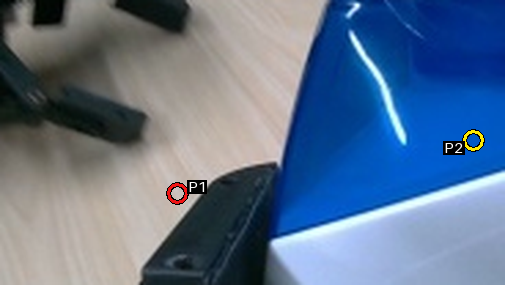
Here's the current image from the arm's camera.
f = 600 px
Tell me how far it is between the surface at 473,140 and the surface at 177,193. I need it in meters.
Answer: 0.229
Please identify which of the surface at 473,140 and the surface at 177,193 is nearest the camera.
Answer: surface at 473,140
